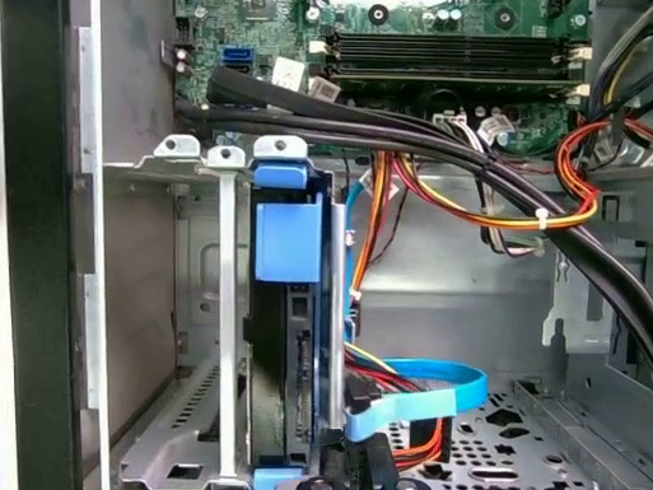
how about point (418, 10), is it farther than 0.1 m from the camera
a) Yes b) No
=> a
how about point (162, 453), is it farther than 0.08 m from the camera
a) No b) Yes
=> b
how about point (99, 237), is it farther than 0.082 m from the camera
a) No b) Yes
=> b
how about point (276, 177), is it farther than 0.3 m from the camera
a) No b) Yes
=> a
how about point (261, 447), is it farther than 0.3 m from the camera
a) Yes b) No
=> b
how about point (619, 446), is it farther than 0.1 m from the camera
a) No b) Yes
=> b
